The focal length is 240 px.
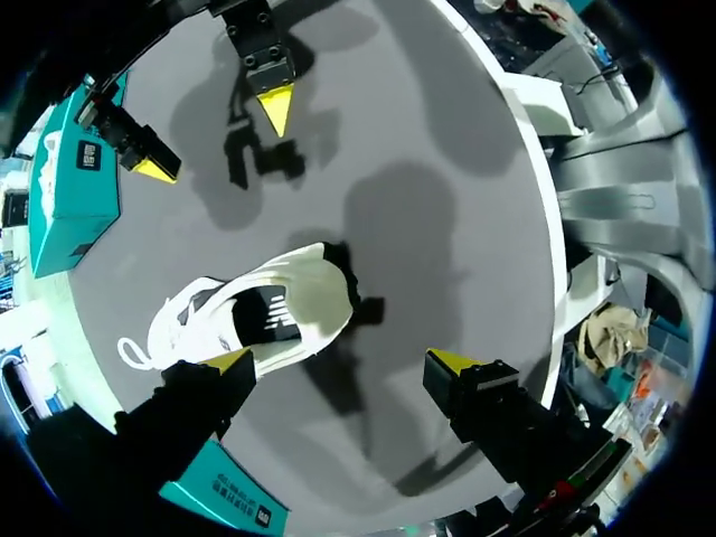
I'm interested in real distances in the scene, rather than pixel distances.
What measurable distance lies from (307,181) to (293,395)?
0.27 metres

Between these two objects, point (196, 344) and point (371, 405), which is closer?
point (196, 344)

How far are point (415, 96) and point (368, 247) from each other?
0.640ft

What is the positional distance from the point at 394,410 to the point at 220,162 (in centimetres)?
39.1

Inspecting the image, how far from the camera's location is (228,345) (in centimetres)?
16.6

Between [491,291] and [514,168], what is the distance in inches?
6.49

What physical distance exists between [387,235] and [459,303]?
0.12 meters

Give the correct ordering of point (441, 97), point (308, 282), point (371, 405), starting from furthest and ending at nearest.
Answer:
point (371, 405) > point (441, 97) > point (308, 282)

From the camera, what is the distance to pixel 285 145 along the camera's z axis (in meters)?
0.23

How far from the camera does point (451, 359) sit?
8.4cm

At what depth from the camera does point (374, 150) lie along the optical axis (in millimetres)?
234

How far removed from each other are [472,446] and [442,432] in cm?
10.7

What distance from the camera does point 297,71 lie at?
0.705ft

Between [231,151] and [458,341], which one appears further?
[458,341]

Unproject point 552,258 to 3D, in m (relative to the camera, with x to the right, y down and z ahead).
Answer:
(0.295, -0.013, 0.252)

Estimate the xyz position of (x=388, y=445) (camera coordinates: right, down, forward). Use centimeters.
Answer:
(6.1, 28.2, 29.5)

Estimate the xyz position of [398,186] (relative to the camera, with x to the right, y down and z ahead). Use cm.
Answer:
(5.2, -8.7, 24.0)

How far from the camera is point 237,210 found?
0.24 m

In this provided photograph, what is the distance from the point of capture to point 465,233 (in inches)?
9.73

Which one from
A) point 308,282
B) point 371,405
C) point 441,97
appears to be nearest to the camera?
point 308,282

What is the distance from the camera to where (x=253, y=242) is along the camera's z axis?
248 mm

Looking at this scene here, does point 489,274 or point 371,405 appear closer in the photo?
point 489,274

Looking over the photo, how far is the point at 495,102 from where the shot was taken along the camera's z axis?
219 millimetres
